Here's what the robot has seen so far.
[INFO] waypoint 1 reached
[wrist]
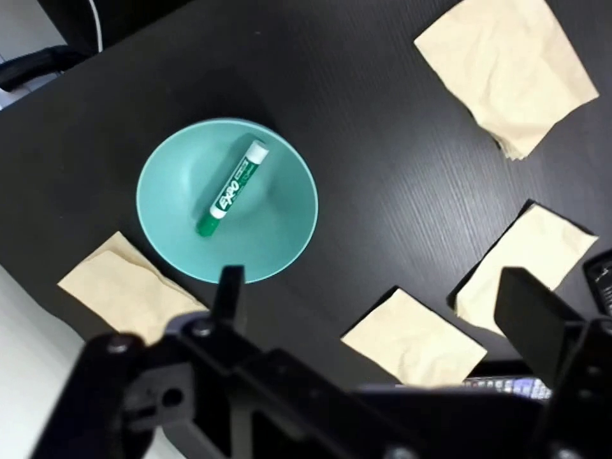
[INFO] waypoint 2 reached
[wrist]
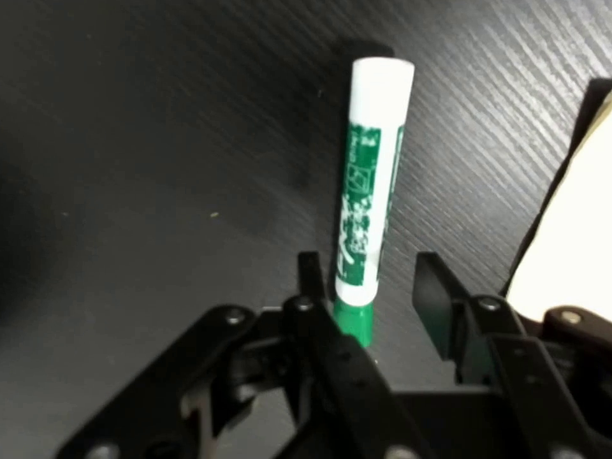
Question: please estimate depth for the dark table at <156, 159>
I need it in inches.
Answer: 6.6 inches.

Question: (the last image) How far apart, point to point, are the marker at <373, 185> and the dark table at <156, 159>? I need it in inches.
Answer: 3.1 inches.

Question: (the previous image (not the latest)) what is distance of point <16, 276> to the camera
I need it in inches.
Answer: 21.0 inches.

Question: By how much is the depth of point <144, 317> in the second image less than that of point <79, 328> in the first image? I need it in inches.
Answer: 14.4 inches.

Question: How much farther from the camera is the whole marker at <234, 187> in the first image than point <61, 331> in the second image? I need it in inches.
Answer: 10.6 inches.

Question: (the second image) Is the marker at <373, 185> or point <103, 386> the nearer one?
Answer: The marker at <373, 185>.

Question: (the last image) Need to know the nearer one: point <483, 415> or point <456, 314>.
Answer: Point <483, 415>.

